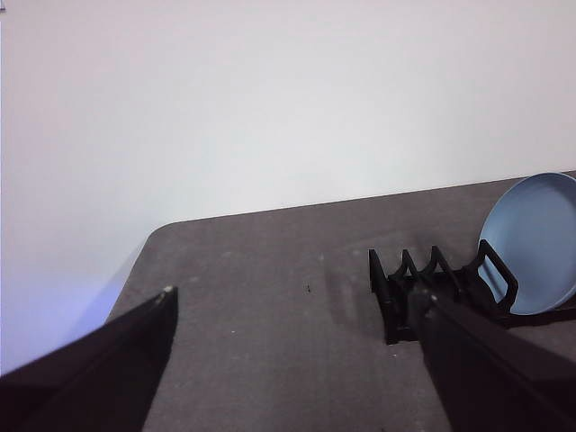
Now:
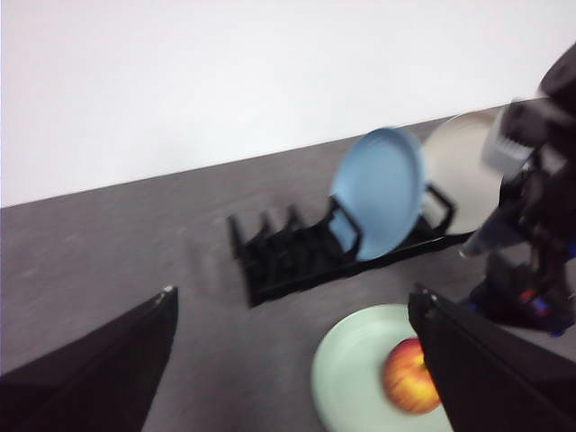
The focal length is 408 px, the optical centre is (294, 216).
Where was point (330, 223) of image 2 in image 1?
[479, 269]
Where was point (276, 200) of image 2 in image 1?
[416, 239]
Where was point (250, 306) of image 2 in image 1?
[387, 342]
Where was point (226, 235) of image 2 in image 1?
[364, 268]
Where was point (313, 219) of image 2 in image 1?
[457, 263]
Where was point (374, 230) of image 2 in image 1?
[529, 284]
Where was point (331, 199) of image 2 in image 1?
[481, 244]
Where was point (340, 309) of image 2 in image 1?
hidden
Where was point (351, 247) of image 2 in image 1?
[504, 298]
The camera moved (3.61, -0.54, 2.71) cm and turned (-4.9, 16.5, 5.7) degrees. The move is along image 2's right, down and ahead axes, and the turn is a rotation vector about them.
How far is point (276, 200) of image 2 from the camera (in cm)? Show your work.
Same point in image 1: (416, 239)
Lens distortion: small
Corrected for the turn = (416, 239) rotated by (4.9, -16.5, -5.7) degrees = (295, 198)
Shift in x = 295 - 276 = 19 px
Pixels from centre = 295 - 294 = 1 px
Depth = (focal length * move right - pixels from centre * move ahead) / shift = (408 * 3.61 - 1 * 2.71) / 19 = (1472.88 - 2.71) / 19 = 1470.17 / 19 = 77.4 cm
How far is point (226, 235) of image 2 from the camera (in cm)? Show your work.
Same point in image 1: (364, 268)
Lens distortion: small
Corrected for the turn = (364, 268) rotated by (4.9, -16.5, -5.7) degrees = (249, 231)
Shift in x = 249 - 226 = 23 px
Pixels from centre = 249 - 294 = -45 px
Depth = (focal length * move right - pixels from centre * move ahead) / shift = (408 * 3.61 - (-45) * 2.71) / 23 = (1472.88 - (-121.95)) / 23 = 1594.83 / 23 = 69.3 cm
